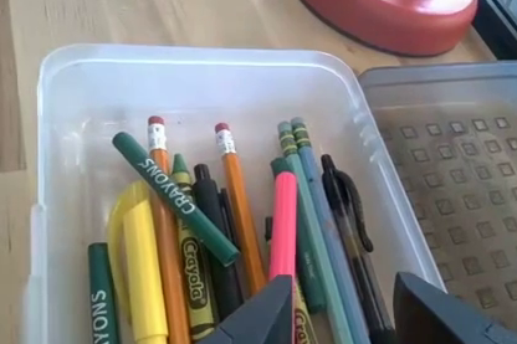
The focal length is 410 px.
Does nudging the dark pen located at [338, 183] toward the left edge of the picture mean closing in on the green crayon-like pencil located at [159, 180] sideways? -> yes
If the image were wrongly displayed as its mirror image, which way would one look from the dark pen located at [338, 183] to find the green crayon-like pencil located at [159, 180], left or right? -> right
